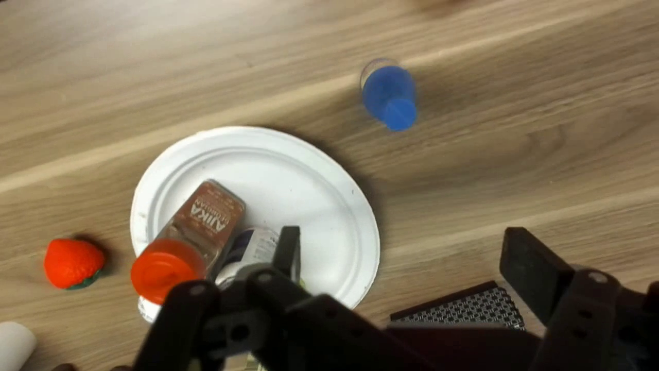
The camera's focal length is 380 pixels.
What is the true 3D distance from the blue bottle at (390,95) to the point at (74,20) in mm? A rough figure will do.
248 mm

What is the true 3D distance from the point at (123,101) to the red strawberry at (73,263) in mm? A rough figure will do.
147 mm

What is the true 3D distance from the point at (465,28) to the point at (433,238) in mm? A rough figure will do.
178 mm

What is the true 3D distance from the point at (120,118) to the point at (217,52) in mm? A rough figure will do.
101 mm

